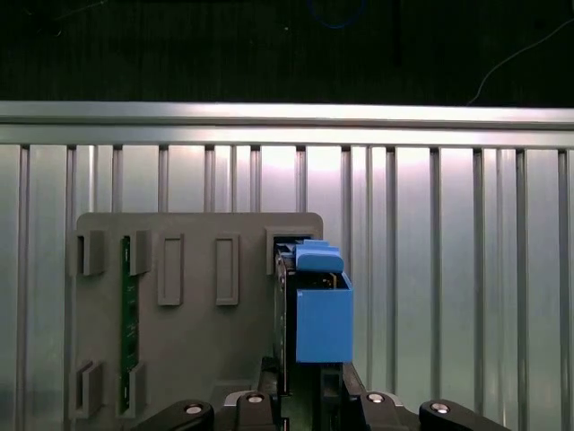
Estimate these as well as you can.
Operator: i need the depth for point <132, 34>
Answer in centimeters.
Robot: Approximately 110.7cm
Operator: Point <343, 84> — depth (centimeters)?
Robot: Approximately 112.3cm
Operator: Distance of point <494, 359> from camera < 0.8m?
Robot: Yes
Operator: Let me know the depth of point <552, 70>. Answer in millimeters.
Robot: Approximately 1162mm
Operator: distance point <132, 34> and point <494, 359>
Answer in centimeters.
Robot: Approximately 125.9cm
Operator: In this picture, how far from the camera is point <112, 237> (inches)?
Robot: Approximately 11.3in
